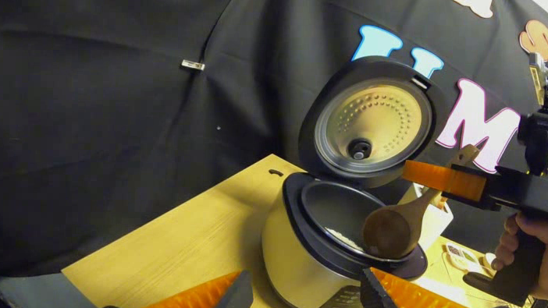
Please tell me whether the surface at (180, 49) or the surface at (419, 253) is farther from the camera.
surface at (180, 49)
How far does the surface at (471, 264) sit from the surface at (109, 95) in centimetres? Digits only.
124.0
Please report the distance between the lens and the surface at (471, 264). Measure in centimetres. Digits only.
54.2
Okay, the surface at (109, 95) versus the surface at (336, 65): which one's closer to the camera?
surface at (109, 95)
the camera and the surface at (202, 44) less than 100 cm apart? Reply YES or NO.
YES.
